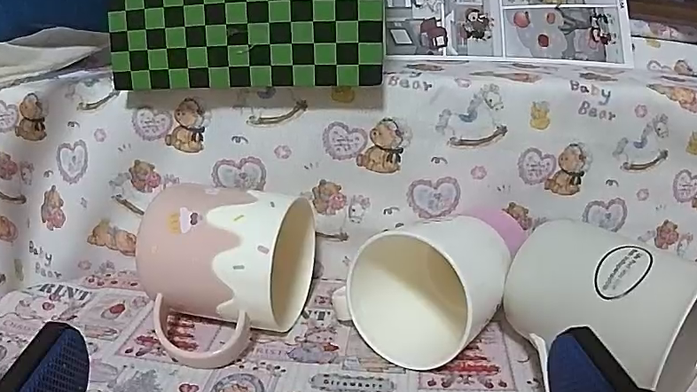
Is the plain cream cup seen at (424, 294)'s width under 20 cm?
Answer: Yes.
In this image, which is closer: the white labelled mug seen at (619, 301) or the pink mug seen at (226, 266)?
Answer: white labelled mug
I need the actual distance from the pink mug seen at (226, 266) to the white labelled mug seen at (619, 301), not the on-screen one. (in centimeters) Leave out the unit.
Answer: 20.3
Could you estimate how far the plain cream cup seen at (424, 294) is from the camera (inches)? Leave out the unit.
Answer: 12.1
